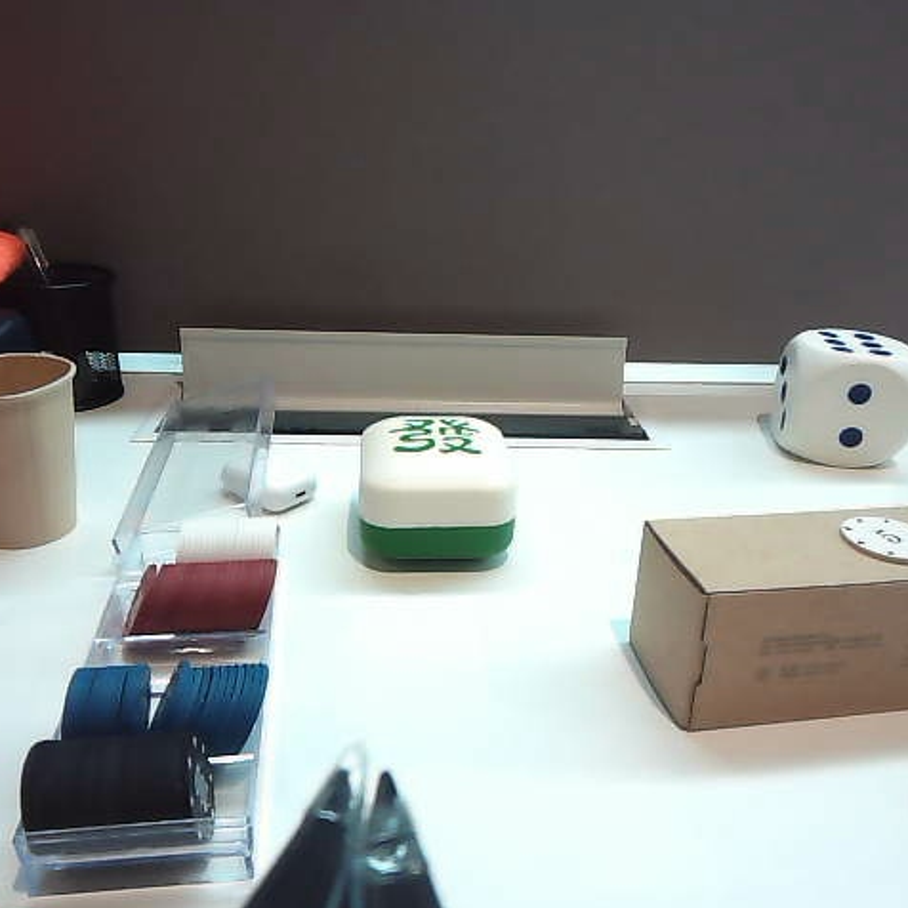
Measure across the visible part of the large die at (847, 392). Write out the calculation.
Real span ≈ 10.2 cm
Opposite edges: (836, 464), (857, 330)
Apparent span = √((857 − 836)² + (464 − 330)²) = 136 px
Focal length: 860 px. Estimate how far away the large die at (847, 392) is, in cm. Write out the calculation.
Depth = focal length × real span / apparent span = 860 × 10.2 / 136 = 64.5 cm
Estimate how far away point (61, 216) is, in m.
0.693
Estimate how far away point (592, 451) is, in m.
0.642
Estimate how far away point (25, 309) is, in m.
0.649
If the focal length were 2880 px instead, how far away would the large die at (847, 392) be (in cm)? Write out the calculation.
Depth = focal length × real span / apparent span = 2880 × 10.2 / 136 = 216.0 cm
